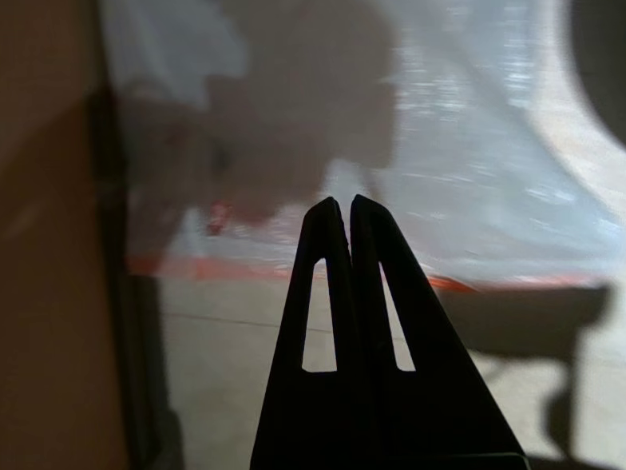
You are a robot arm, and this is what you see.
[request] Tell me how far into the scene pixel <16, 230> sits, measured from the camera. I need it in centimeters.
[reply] 36.4 cm
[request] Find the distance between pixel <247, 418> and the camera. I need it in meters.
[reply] 0.594 m
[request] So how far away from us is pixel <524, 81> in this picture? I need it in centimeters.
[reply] 42.1 cm
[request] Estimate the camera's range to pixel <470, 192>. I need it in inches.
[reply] 16.0 in
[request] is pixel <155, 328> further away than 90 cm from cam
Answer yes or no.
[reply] no
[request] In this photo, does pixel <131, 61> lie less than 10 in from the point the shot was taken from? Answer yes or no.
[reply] no
